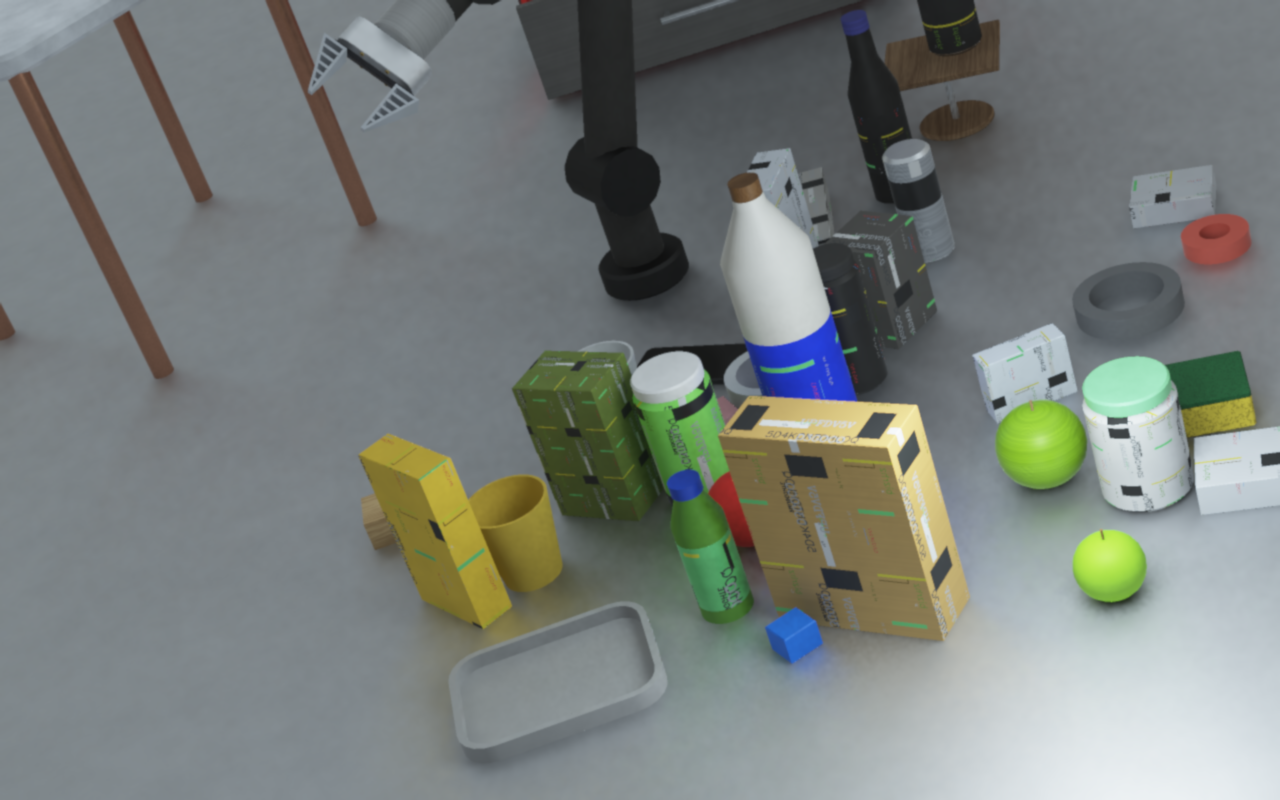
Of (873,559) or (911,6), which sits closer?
(873,559)

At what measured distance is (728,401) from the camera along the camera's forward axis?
7.211ft

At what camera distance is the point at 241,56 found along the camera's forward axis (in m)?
3.714

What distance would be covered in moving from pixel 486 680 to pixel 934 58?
3.452ft

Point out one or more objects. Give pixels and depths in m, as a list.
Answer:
- bottle (873, 101): 2.474 m

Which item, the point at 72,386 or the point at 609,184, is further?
the point at 72,386

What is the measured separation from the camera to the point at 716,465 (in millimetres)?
2091

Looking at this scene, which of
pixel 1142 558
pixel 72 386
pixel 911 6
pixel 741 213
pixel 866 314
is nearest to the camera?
pixel 1142 558

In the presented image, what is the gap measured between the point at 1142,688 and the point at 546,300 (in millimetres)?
1079

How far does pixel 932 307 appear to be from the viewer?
2.299 metres

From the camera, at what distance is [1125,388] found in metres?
1.867

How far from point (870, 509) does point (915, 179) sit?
64.9cm

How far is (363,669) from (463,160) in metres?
1.142

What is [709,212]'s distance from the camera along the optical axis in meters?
2.669

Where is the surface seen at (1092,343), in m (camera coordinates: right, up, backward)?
(0.457, 0.057, -2.164)

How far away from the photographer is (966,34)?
2.591m

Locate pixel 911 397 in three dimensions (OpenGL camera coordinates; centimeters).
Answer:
(27.6, 0.3, -218.0)

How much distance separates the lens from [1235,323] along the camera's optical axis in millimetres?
2118
